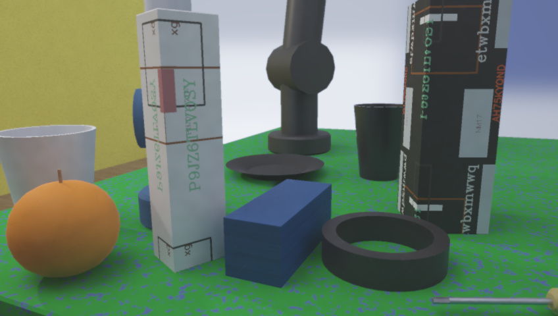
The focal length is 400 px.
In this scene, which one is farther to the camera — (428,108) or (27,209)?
(428,108)

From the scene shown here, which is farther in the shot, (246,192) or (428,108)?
(246,192)

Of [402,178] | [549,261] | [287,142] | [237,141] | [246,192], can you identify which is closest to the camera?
[549,261]

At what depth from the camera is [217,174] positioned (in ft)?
1.040

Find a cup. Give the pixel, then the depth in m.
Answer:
(378, 140), 0.547 m

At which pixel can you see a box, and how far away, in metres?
[452, 111], 0.354 metres

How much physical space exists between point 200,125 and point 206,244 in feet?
0.314

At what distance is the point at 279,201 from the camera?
329 millimetres

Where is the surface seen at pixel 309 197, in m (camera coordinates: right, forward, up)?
(0.026, 0.339, -0.034)

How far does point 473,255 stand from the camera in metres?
0.334

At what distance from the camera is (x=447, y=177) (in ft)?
1.202

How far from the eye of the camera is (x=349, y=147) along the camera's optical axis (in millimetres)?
822

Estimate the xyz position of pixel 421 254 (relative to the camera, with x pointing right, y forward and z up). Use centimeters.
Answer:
(10.0, 28.2, -6.8)

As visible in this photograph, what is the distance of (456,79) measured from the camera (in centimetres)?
34.9

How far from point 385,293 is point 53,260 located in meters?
0.228

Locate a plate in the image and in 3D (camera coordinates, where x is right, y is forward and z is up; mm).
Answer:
(274, 166), at (-7, 645, -13)

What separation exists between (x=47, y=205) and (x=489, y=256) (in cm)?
34.1

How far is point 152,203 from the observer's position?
32.5 centimetres

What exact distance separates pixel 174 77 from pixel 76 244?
0.440 feet

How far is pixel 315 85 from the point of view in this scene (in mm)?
732
